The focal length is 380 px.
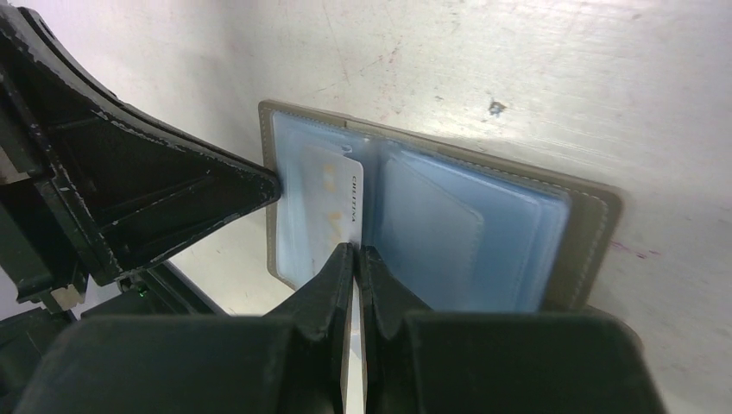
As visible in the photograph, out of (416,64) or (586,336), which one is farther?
(416,64)

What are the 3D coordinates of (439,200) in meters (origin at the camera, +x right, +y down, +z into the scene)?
(0.028, -0.002, 0.139)

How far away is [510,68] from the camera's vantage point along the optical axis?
11.2cm

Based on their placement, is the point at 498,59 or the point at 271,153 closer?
the point at 498,59

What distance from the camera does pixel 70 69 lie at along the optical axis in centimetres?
14.3

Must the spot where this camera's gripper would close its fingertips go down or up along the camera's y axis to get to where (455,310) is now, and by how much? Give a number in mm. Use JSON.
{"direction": "down", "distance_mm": 25}

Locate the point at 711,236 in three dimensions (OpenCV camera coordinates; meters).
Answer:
(0.090, 0.008, 0.096)

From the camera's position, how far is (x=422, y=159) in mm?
139

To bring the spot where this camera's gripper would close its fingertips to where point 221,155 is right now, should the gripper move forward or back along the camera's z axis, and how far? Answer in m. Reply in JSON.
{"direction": "forward", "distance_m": 0.021}

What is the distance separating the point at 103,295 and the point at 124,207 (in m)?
0.348

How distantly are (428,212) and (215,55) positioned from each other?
0.146 meters

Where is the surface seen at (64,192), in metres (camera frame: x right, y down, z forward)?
(-0.104, -0.005, 0.129)

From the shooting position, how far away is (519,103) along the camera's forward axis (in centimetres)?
11.4

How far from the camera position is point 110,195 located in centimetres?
14.7

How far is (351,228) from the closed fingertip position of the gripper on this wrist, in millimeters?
18

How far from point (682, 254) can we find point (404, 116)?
0.095 metres

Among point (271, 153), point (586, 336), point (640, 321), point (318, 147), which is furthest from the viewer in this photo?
point (271, 153)

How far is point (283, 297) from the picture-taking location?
0.797ft

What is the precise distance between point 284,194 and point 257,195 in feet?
0.054

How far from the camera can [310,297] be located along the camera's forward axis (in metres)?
0.089

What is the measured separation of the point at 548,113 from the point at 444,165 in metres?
0.038

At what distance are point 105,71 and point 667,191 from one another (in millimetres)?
366

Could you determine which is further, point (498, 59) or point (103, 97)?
point (103, 97)

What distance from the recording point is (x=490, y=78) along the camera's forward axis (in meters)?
0.117

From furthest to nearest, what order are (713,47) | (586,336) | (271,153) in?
(271,153)
(713,47)
(586,336)

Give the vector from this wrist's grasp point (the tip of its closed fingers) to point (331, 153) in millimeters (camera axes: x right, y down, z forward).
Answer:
(-11, -41, 15)

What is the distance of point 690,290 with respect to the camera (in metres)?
0.103
